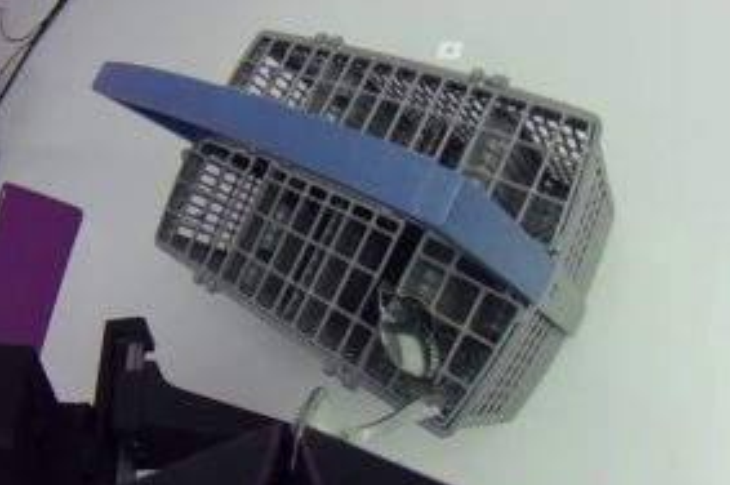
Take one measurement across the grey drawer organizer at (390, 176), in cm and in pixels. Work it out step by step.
Physical size ≈ 14.3 cm
Opposite edges: (287, 331), (393, 60)
Size in pixels = √((393 − 287)² + (331 − 60)²) = 291 px
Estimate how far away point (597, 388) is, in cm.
29.7
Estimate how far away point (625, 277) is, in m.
0.299
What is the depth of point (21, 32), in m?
0.889
